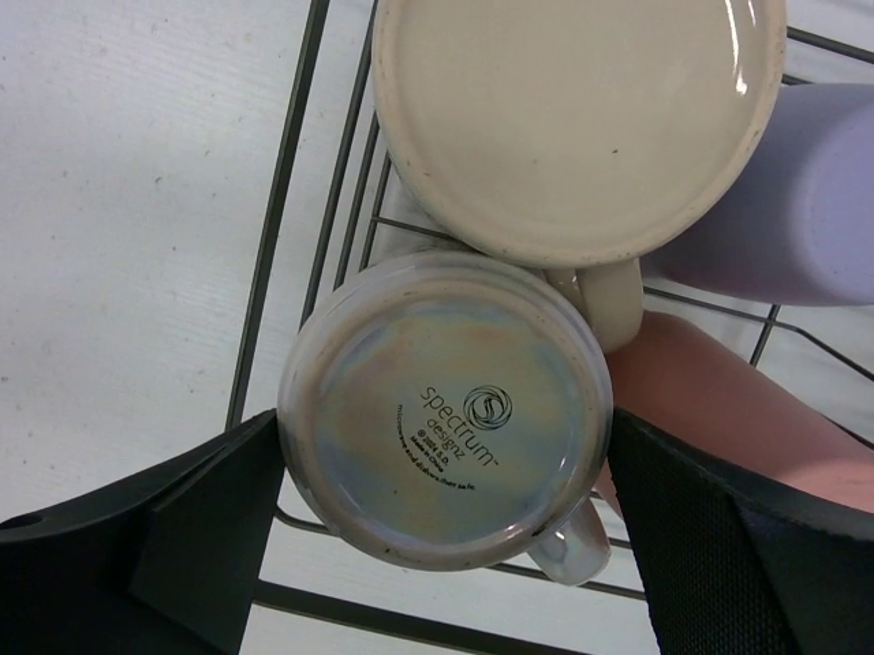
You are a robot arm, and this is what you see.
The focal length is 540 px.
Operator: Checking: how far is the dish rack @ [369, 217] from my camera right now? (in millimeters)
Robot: 256 mm
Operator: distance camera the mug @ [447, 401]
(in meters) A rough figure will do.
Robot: 0.13 m
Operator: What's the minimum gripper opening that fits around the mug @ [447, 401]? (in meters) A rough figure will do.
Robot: 0.08 m
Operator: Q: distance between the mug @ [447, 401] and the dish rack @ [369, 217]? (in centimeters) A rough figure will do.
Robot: 15 cm
